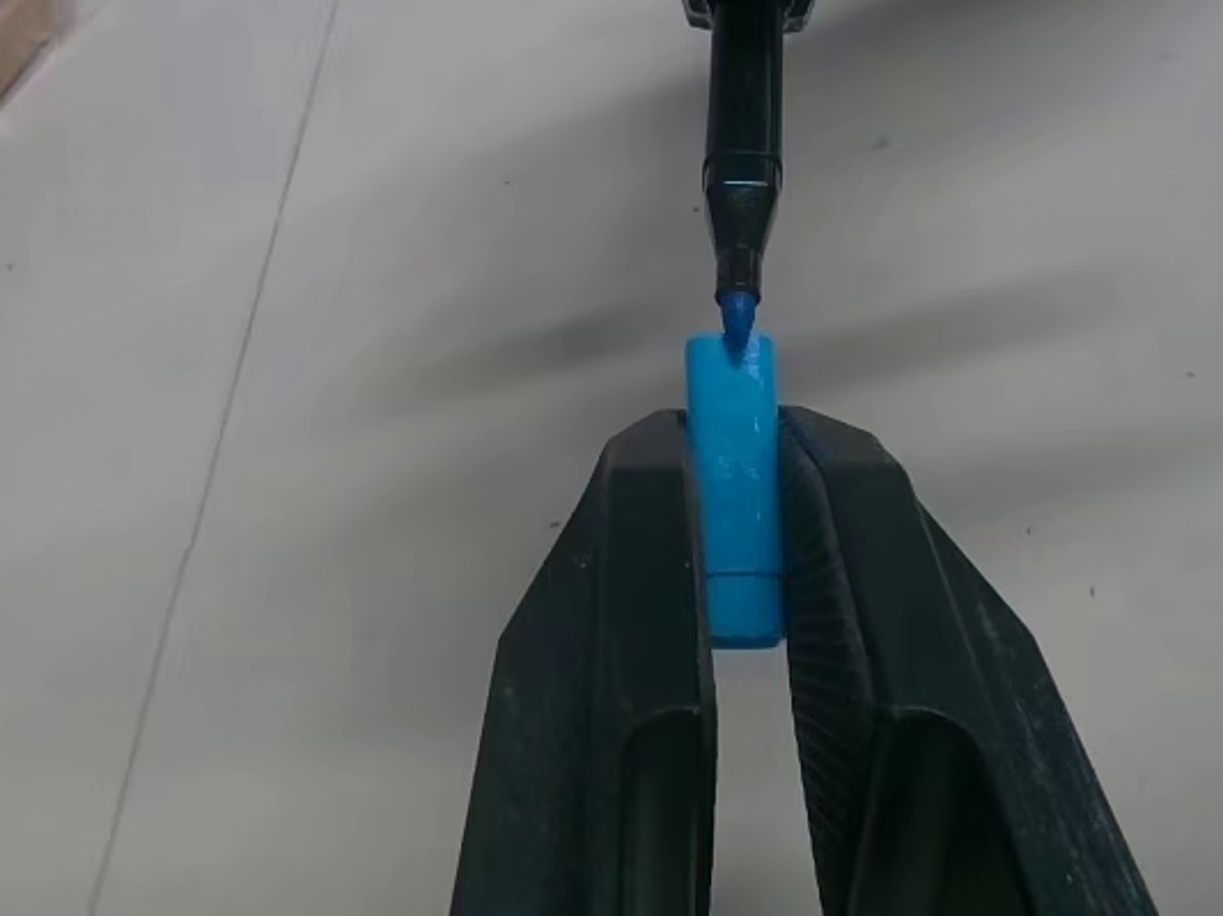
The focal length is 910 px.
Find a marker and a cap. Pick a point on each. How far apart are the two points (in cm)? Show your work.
Marker: pixel (744, 138), depth ~ 10.9 cm
Cap: pixel (735, 483), depth ~ 9.2 cm
Offset across the image ~ 3.9 cm
Depth offset = 10.9 - 9.2 = 1.7 cm
Distance = sqrt(offset across the image**2 + depth offset**2) = sqrt(3.9**2 + 1.7**2) = 4.3 cm
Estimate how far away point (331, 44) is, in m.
0.368
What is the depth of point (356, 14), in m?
0.375
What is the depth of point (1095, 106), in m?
0.199
